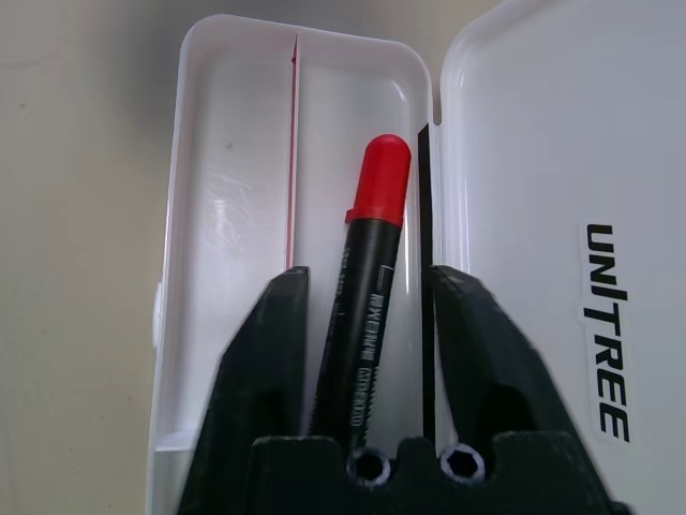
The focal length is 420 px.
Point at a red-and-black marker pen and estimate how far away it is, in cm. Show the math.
Location: (364, 279)
Endpoints: (336, 288), (389, 297)
Apparent size = sqrt((389 - 336)^2 + (297 - 288)^2) = 54 px
Physical size: about 1.6 cm
Depth = focal length * physical size / apparent size = 420 * 1.6 / 54 = 12.4 cm
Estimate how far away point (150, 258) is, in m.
0.138
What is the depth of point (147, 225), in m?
0.139
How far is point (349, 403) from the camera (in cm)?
11.8
